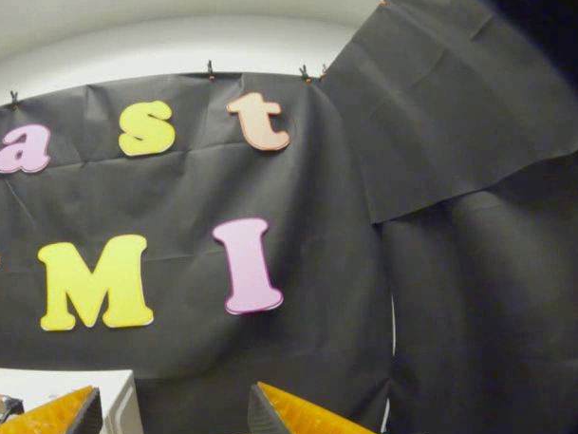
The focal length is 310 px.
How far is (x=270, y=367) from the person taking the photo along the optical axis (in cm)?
73.8

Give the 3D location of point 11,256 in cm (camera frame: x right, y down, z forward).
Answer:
(-80.9, 10.4, 61.7)

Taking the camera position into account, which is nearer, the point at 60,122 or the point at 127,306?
the point at 127,306

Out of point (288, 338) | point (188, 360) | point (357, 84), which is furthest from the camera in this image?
point (357, 84)

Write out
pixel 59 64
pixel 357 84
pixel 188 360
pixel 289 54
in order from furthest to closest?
pixel 289 54, pixel 59 64, pixel 357 84, pixel 188 360

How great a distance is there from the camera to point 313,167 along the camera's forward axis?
101.6 centimetres

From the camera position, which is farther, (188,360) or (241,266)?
(241,266)

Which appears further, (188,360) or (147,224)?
(147,224)

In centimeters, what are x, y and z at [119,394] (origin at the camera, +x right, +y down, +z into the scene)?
(-28.4, 36.8, 39.7)

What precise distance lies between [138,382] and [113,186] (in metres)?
0.668

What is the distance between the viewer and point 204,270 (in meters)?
0.792

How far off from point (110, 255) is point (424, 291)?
0.899 metres

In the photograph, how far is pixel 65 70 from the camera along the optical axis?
3.733ft

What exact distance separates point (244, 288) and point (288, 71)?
115.8 centimetres

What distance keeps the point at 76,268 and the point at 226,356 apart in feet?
1.703

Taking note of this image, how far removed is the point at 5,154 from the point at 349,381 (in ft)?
4.736

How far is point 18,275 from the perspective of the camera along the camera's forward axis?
0.607 metres

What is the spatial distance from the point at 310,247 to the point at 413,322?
1.314 ft

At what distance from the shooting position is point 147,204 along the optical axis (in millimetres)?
833

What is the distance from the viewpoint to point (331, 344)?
805 millimetres

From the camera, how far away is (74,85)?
0.989m

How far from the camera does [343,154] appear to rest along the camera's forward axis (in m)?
1.074

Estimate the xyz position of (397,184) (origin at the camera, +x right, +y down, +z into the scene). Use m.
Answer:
(0.341, -0.121, 0.881)
